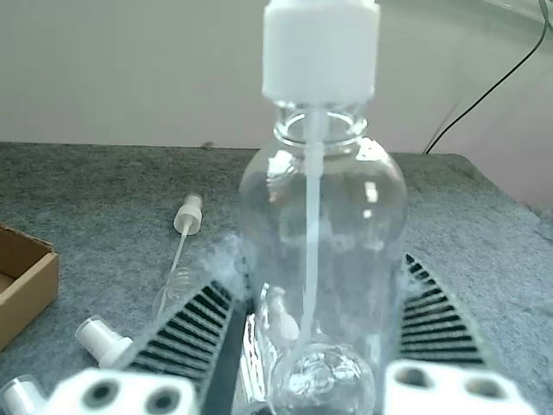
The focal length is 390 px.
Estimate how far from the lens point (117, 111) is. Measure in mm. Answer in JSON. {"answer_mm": 405}
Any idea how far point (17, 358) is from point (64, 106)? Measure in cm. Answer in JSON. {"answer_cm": 24.8}
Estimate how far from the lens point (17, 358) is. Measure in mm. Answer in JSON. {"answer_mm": 224}
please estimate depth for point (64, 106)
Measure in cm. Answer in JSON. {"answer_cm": 38.0}
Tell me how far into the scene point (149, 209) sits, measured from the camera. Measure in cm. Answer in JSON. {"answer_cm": 36.1}
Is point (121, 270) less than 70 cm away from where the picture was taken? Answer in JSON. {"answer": true}
